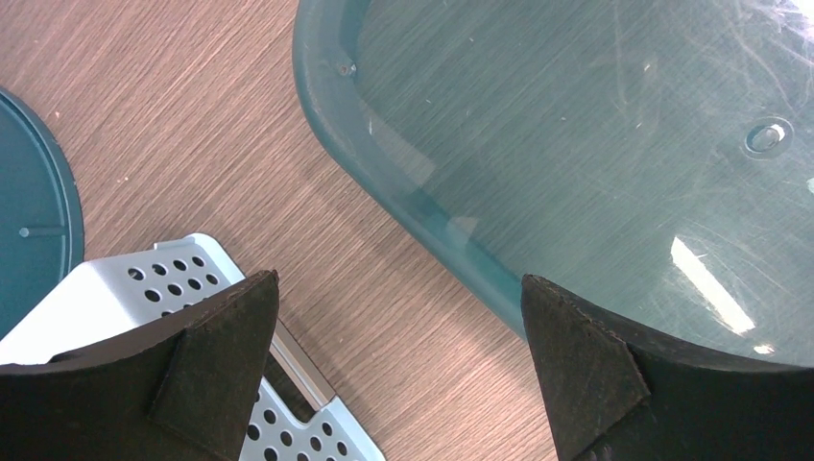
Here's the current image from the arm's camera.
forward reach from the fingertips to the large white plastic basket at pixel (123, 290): 26 millimeters
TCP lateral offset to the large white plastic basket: left: 137 millimeters
